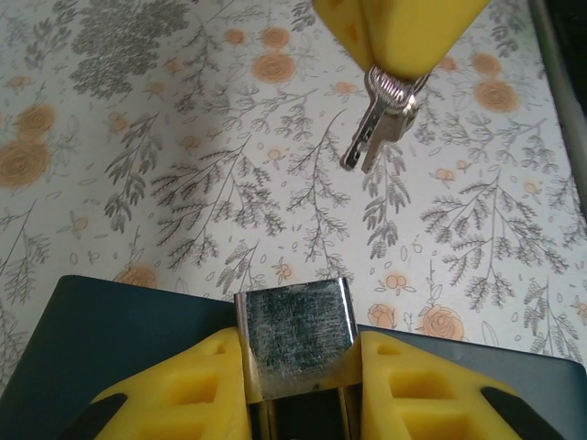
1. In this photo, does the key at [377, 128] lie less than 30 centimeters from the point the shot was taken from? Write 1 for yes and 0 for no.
1
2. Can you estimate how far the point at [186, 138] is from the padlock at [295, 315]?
24 centimeters
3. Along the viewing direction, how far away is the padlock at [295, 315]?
9 centimeters
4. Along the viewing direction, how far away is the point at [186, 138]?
29 centimeters
